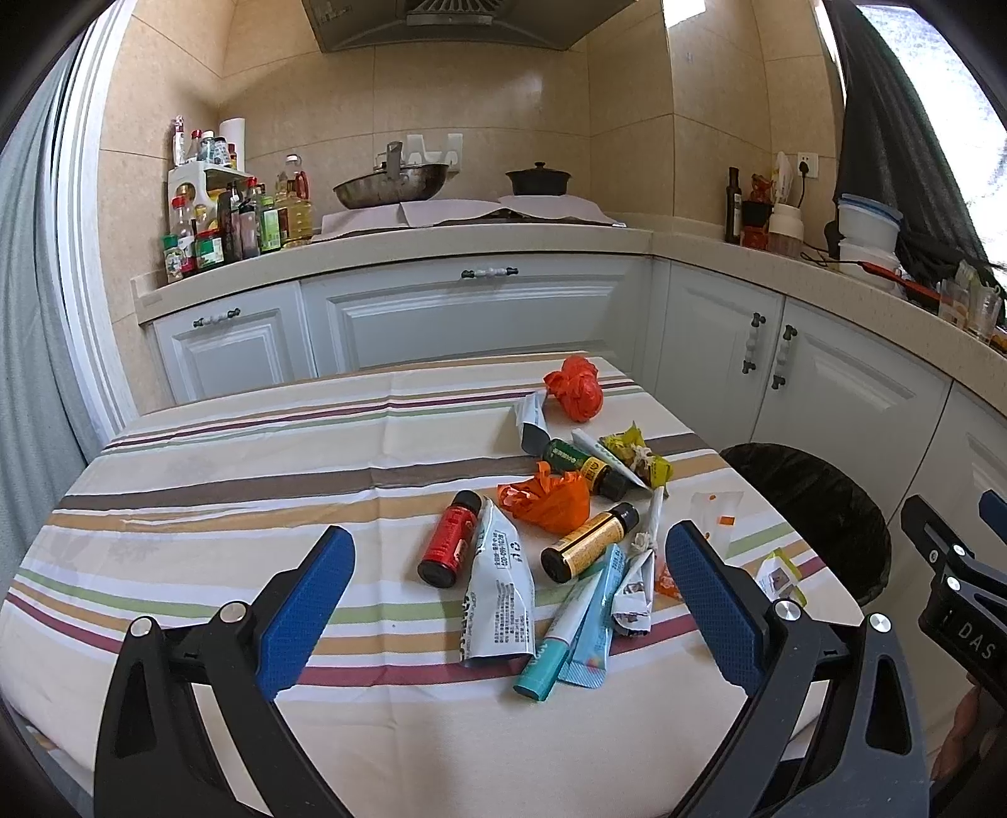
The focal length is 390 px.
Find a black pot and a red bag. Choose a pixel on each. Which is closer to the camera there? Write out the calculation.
Black pot: at (540, 180), depth ≈ 92.7 cm
Red bag: at (574, 384), depth ≈ 36.4 cm
Compare the depths: 36.4 < 92.7
Closer: red bag
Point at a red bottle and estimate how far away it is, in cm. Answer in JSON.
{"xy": [452, 535], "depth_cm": 22.4}
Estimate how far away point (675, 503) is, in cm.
27.0
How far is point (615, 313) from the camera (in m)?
0.903
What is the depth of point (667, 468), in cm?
27.4
